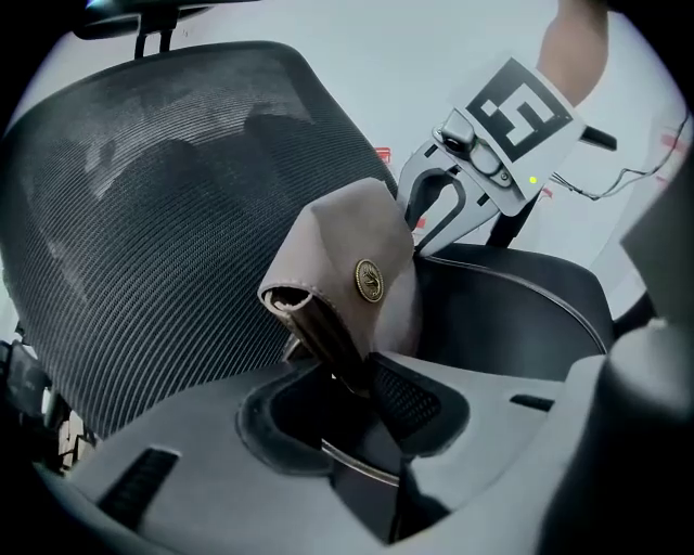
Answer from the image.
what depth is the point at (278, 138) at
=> ~14 centimeters
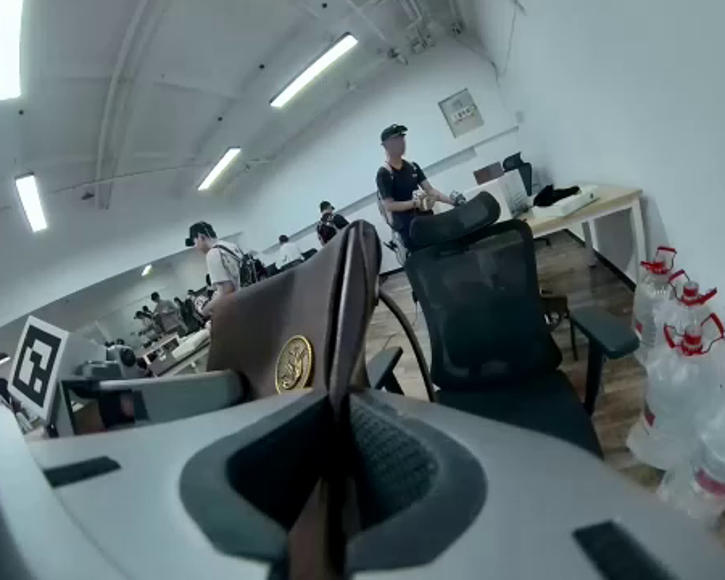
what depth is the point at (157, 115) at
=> ~190 centimeters
